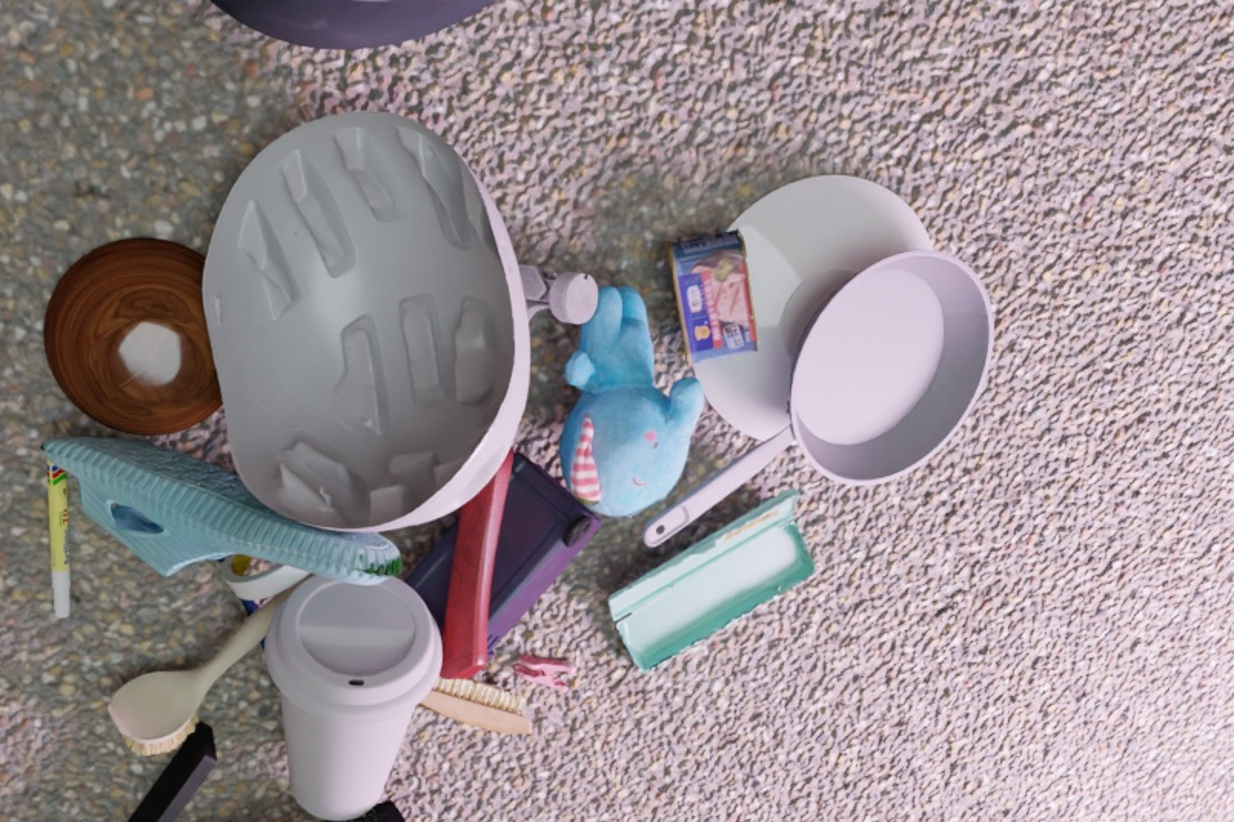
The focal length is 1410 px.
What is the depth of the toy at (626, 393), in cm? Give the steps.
Opposite edges: (639, 294), (575, 497)
Real size across the view ≈ 16.6 cm
Size in pixels = √((639 − 575)² + (497 − 294)²) = 213 px
Distance = focal length × real size / size in pixels = 1410 × 16.6 / 213 = 109.9 cm
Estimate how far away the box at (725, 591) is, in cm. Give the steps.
Opposite edges: (621, 640), (800, 532)
Real size across the view ≈ 18.2 cm
Size in pixels = √((800 − 621)² + (640 − 532)²) = 209 px
Distance = focal length × real size / size in pixels = 1410 × 18.2 / 209 = 122.8 cm
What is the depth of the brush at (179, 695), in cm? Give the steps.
Opposite edges: (122, 740), (380, 536)
Real size across the view ≈ 26.0 cm
Size in pixels = √((380 − 122)² + (740 − 536)²) = 329 px
Distance = focal length × real size / size in pixels = 1410 × 26.0 / 329 = 111.4 cm
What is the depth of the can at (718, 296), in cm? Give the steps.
Opposite edges: (703, 236), (725, 356)
Real size across the view ≈ 9.6 cm
Size in pixels = √((725 − 703)² + (356 − 236)²) = 122 px
Distance = focal length × real size / size in pixels = 1410 × 9.6 / 122 = 111.0 cm
